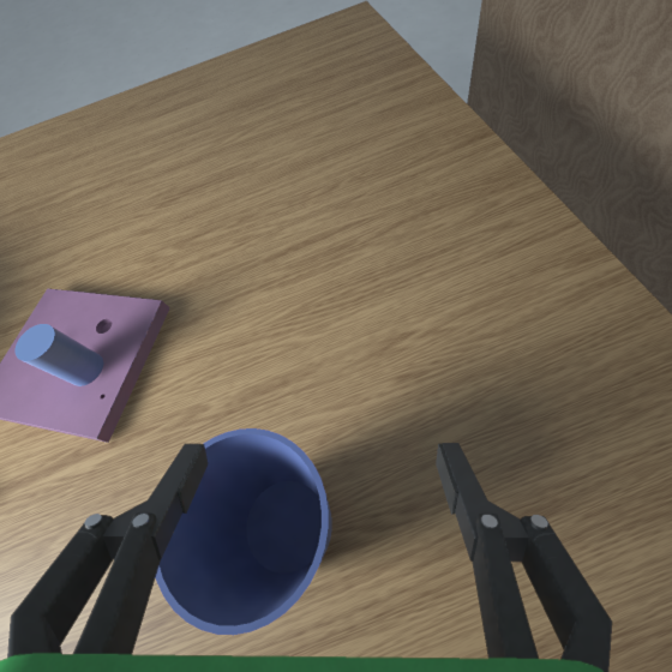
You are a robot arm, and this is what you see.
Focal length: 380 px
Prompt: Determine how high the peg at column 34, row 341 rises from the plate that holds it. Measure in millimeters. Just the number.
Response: 51

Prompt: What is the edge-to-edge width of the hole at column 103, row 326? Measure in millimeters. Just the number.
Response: 15

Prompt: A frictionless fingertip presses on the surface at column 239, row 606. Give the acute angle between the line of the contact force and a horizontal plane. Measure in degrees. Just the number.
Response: 9

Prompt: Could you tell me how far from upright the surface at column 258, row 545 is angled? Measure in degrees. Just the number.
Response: 90

